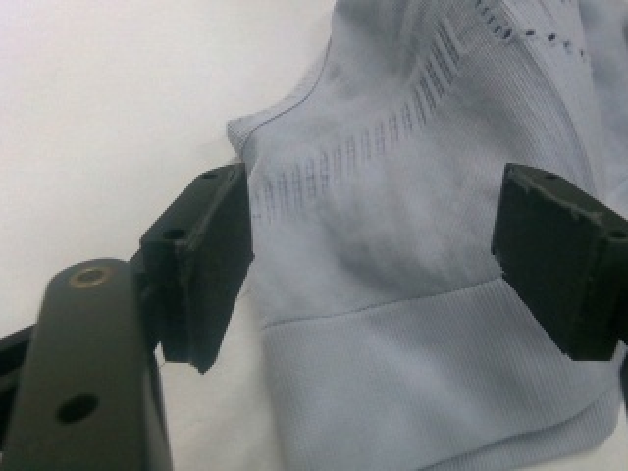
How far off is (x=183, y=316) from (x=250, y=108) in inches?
6.09

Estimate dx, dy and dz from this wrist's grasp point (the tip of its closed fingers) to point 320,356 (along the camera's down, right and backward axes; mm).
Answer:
(48, -10, -47)

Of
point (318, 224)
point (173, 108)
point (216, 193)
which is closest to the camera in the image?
point (216, 193)

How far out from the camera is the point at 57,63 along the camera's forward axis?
214 millimetres

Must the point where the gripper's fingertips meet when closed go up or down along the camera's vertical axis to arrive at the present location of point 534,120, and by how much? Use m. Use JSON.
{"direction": "up", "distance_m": 0.035}

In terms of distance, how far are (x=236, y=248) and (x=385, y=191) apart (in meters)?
0.085

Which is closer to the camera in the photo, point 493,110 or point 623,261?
point 623,261

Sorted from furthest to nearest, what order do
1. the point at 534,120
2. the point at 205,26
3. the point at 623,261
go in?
the point at 205,26 → the point at 534,120 → the point at 623,261

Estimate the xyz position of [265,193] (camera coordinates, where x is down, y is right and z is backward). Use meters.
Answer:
(-0.018, -0.020, -0.181)

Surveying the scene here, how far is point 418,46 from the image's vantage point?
17.8cm

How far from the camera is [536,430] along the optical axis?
145 mm

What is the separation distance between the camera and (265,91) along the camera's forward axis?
0.220 m

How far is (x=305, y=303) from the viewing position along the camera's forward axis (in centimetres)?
16.3

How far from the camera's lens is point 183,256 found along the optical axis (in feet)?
0.249

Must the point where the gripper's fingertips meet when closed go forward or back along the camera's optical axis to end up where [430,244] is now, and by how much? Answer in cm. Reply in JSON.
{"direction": "forward", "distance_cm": 5.1}

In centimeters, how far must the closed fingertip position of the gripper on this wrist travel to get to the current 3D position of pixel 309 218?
7.2

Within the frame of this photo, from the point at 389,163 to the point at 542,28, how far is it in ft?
0.241

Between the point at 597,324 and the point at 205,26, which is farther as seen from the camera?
the point at 205,26

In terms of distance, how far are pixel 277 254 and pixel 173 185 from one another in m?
0.056

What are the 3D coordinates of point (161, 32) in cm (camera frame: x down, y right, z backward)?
(-10.9, -8.1, -23.3)

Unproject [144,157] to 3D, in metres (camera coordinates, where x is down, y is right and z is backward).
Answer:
(-0.034, -0.074, -0.192)

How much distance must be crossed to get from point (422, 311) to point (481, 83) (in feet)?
0.290

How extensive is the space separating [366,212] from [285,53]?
0.385ft

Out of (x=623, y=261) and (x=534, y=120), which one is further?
(x=534, y=120)

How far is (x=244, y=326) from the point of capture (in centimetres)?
16.0

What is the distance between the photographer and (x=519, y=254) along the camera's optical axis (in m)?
0.101

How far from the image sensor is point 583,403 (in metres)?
0.141
